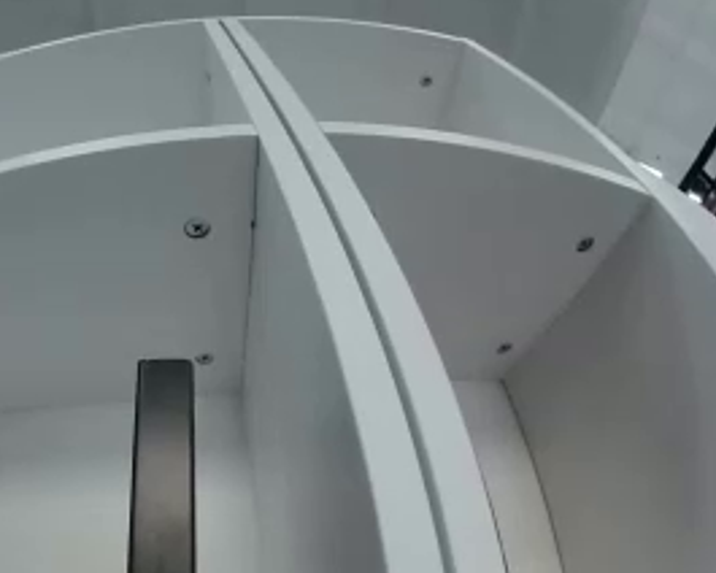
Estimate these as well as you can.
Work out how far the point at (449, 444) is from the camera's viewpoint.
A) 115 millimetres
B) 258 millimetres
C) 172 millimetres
A
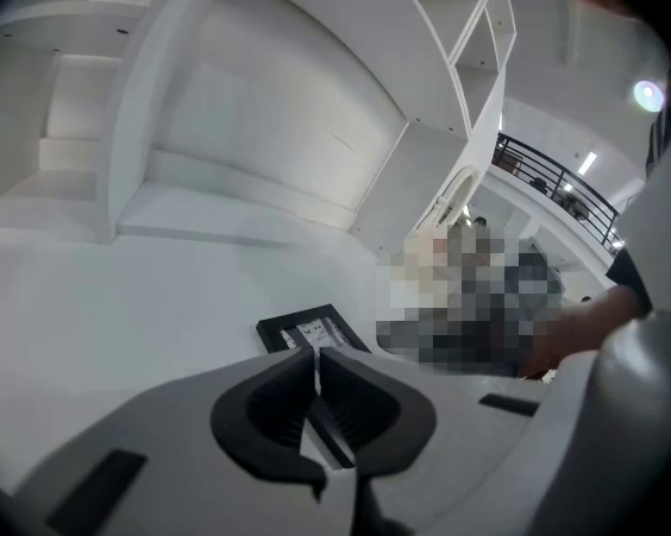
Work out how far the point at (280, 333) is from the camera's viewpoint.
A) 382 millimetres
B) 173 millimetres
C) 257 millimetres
B
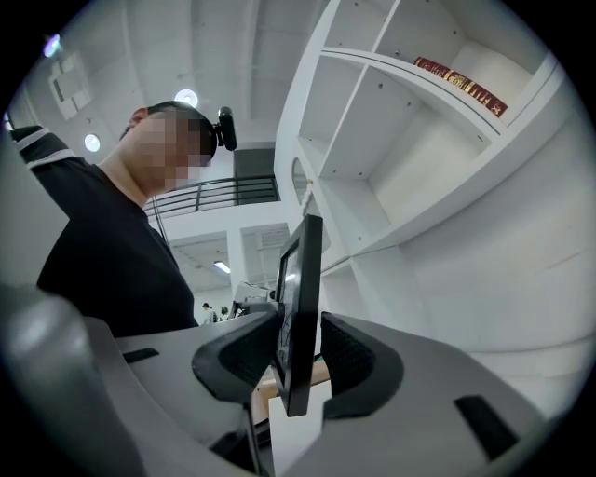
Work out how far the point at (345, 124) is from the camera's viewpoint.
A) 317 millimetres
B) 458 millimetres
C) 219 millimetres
A
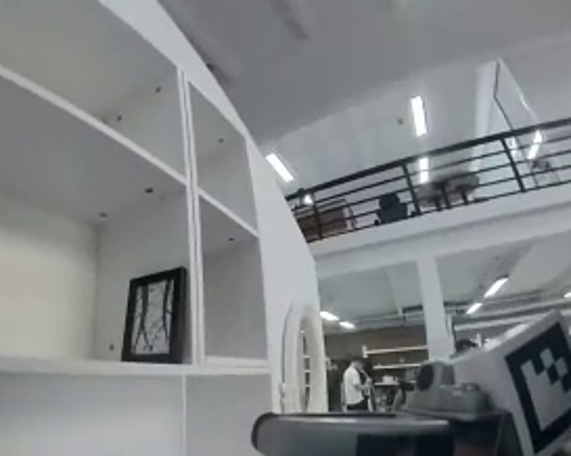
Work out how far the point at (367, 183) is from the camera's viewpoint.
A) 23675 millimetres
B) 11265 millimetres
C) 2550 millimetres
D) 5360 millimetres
D
